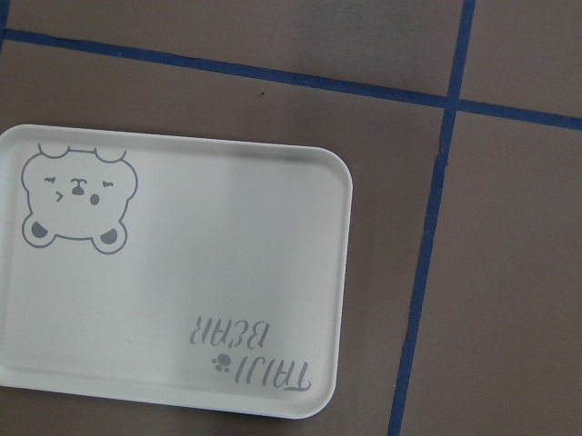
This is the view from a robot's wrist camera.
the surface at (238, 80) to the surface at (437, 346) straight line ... 0.281 meters
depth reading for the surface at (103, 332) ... 0.361 meters
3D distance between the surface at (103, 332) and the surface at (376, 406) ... 0.240 meters
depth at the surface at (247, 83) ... 0.361 meters
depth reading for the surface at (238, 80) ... 0.362 meters
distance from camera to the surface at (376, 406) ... 0.351 meters
